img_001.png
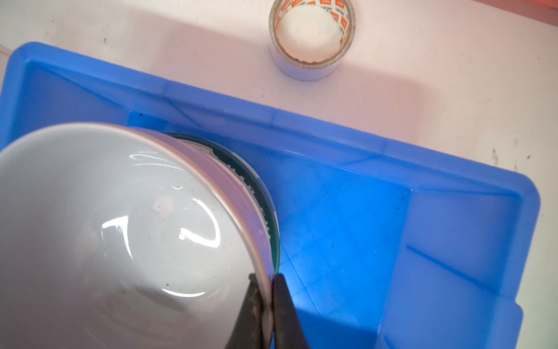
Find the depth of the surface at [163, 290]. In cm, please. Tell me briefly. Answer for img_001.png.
13.8 cm, roughly.
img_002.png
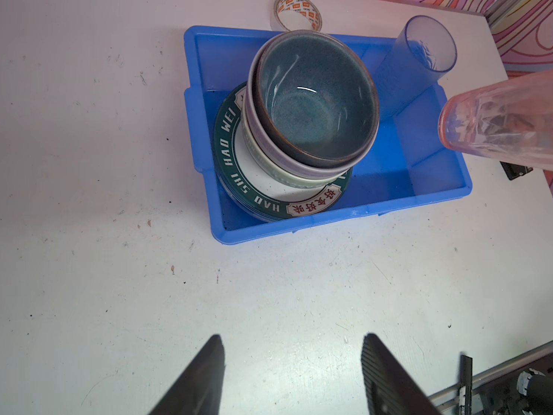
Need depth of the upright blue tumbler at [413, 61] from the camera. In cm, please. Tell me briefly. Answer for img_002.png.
Estimated at 31.1 cm.
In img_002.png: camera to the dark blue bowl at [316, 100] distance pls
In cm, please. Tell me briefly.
32.4 cm from the camera.
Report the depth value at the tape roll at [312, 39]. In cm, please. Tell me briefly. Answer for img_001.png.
22.3 cm, roughly.
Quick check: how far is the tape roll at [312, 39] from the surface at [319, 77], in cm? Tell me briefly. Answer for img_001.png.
Looks like 4.4 cm.
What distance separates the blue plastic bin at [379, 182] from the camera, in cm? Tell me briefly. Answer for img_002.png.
Estimated at 41.7 cm.
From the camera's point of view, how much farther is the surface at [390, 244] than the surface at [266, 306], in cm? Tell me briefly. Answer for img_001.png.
Roughly 14.2 cm.
